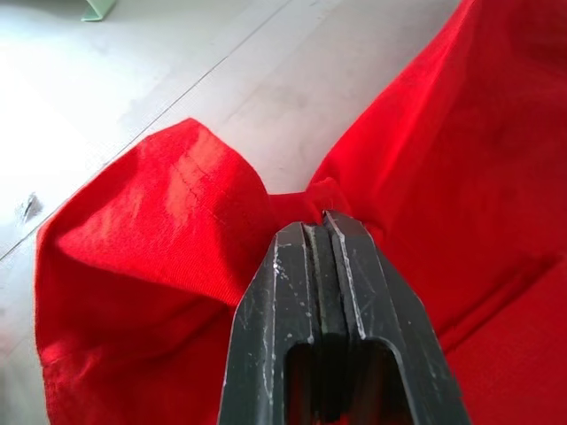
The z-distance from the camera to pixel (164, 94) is 23.1 centimetres.
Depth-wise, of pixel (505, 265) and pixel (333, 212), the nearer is pixel (333, 212).
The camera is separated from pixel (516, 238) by 14.5 centimetres.
